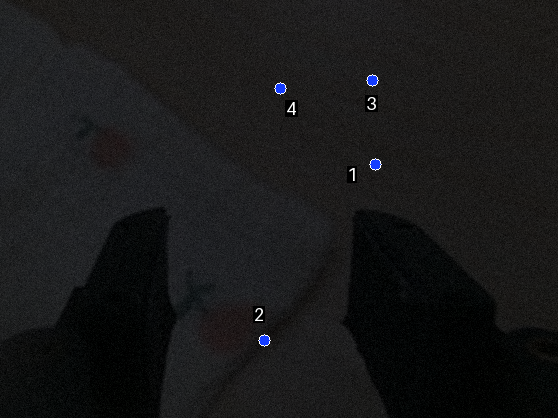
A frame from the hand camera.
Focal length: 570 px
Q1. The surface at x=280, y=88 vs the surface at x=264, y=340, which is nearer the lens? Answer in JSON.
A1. {"value": "surface at x=264, y=340"}

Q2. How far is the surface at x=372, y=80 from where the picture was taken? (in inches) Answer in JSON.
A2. {"value_in": 7.7}

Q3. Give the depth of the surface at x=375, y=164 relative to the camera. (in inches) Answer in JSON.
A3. {"value_in": 7.0}

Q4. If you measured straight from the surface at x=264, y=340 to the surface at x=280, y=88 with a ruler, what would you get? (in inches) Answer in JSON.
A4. {"value_in": 3.5}

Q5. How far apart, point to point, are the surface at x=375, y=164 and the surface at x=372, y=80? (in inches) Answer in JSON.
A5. {"value_in": 1.3}

